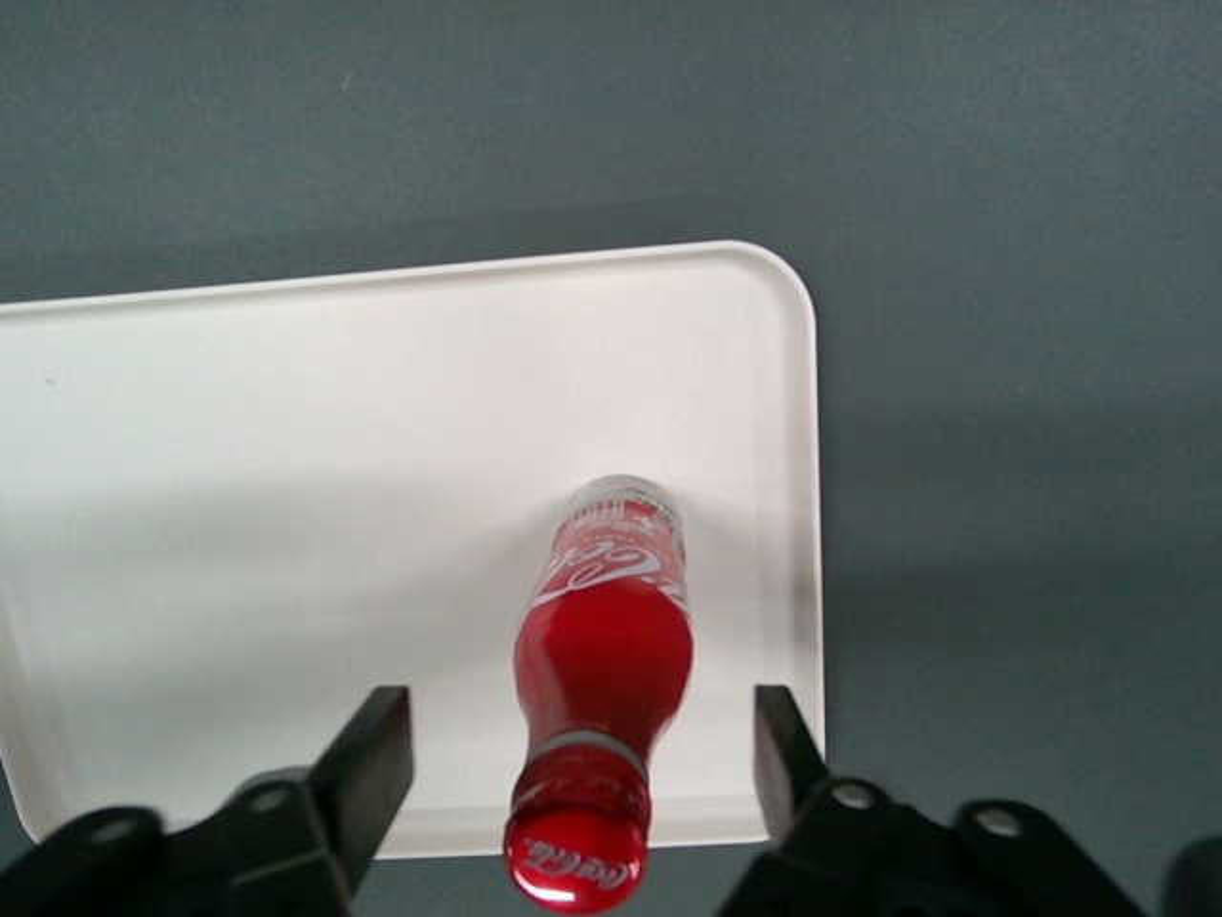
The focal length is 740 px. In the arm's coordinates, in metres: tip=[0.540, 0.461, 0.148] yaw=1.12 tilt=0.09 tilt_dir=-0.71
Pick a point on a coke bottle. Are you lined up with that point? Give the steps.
Coke bottle: at (602, 669)
Going straight down, the gripper lands at: (583, 649)
Gap right in the image ~ 0.004 m
Gap up in the image ~ -0.004 m
Image right, in the arm's axes = (cos(yaw), sin(yaw)) = (cos(1.12), sin(1.12)) = (0.436, 0.900)
Image up, in the arm's axes = (-sin(yaw), cos(yaw)) = (-0.900, 0.436)
Move = gap right * image right + gap up * image up = 0.004 * (0.436, 0.900) + (-0.004) * (-0.900, 0.436) = (0.005, 0.002) m
Goal = tip + move = (0.540, 0.461) + (0.005, 0.002) = (0.545, 0.463) m
Length of the move = sqrt(0.005**2 + 0.002**2) = 0.005 m
Lined up (within 0.02 m)? 0.005 < 0.02, so yes
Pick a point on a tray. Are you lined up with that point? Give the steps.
Tray: at (289, 480)
Going straight down, the gripper lands at: (583, 649)
Gap right in the image ~ -0.138 m
Gap up in the image ~ 0.012 m
Image right, in the arm's axes = (cos(yaw), sin(yaw)) = (cos(1.12), sin(1.12)) = (0.436, 0.900)
Image up, in the arm's axes = (-sin(yaw), cos(yaw)) = (-0.900, 0.436)
Move = gap right * image right + gap up * image up = -0.138 * (0.436, 0.900) + 0.012 * (-0.900, 0.436) = (-0.071, -0.119) m
Goal = tip + move = (0.540, 0.461) + (-0.071, -0.119) = (0.469, 0.342) m
Length of the move = sqrt((-0.071)**2 + (-0.119)**2) = 0.139 m
Lined up (within 0.02 m)? 0.139 >= 0.02, so no
